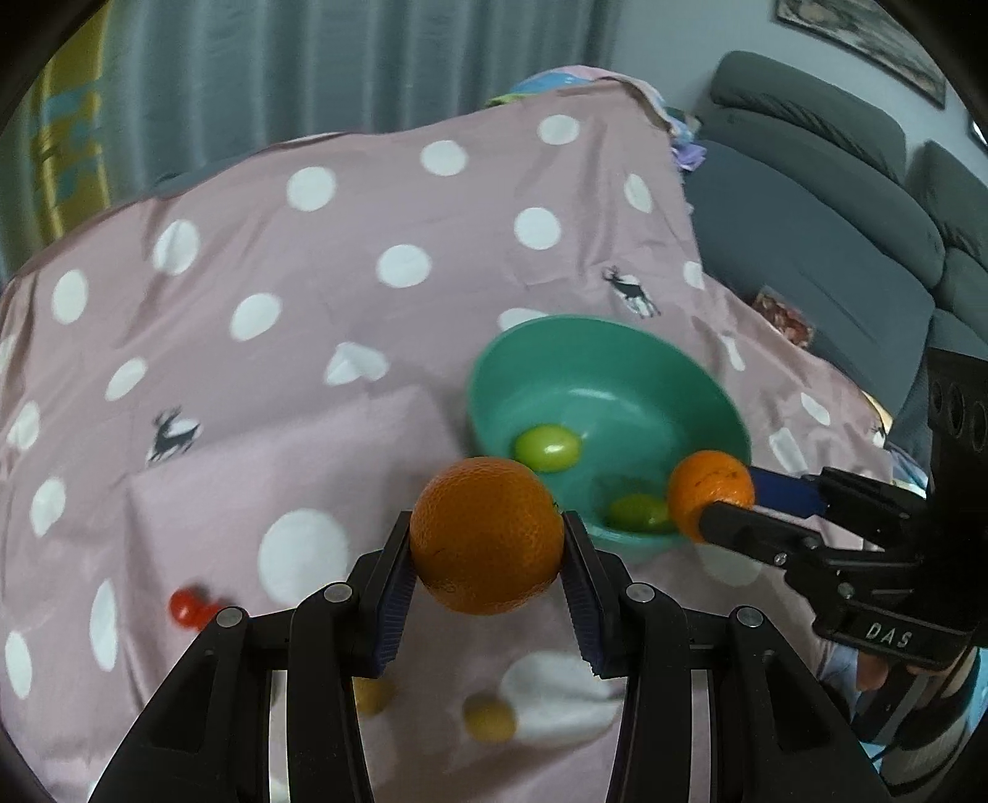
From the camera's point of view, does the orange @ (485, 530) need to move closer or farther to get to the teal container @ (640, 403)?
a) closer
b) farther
b) farther
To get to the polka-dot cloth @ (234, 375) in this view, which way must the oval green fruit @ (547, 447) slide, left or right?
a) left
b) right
a) left
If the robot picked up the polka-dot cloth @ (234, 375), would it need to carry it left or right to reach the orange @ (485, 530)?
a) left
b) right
b) right
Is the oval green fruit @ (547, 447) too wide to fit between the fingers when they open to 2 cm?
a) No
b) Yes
b) Yes
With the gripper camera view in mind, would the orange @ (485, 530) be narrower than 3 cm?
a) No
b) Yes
a) No
